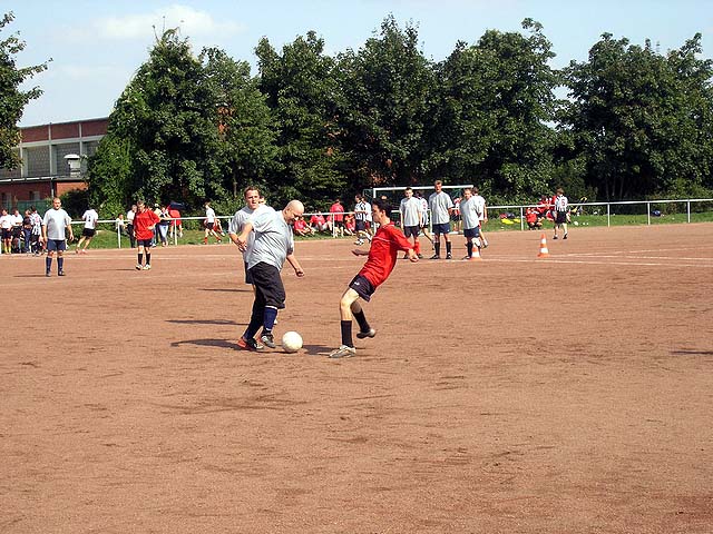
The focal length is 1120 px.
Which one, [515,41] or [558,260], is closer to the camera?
[558,260]

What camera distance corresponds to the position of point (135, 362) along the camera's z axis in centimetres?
1195

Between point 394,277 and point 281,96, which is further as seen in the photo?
point 281,96

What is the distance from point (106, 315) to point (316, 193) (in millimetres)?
41337

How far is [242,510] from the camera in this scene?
20.1 feet

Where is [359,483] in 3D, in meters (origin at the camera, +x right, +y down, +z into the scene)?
(0.02, 1.29, 6.67)

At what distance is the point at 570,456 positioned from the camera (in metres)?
7.26

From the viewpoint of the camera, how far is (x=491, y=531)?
5652 mm

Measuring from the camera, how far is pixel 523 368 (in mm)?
10938

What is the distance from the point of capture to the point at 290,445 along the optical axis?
7746mm

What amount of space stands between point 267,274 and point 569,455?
605cm

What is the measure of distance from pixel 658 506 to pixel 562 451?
141cm

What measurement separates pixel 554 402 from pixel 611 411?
56 cm

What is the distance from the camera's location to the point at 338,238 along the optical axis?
49.4 metres

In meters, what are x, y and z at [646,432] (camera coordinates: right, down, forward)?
(2.06, 1.17, 7.98)

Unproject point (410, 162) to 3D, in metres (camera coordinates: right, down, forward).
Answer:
(2.81, -5.41, 58.38)

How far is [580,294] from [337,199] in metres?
39.6

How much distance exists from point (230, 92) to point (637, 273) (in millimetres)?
34900

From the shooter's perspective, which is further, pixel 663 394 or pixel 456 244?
pixel 456 244

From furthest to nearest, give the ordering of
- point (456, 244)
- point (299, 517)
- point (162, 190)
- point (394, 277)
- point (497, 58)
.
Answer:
1. point (497, 58)
2. point (162, 190)
3. point (456, 244)
4. point (394, 277)
5. point (299, 517)

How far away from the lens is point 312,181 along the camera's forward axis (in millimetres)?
57062

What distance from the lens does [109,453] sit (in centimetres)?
759

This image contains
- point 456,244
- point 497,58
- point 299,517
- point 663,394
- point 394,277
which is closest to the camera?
point 299,517
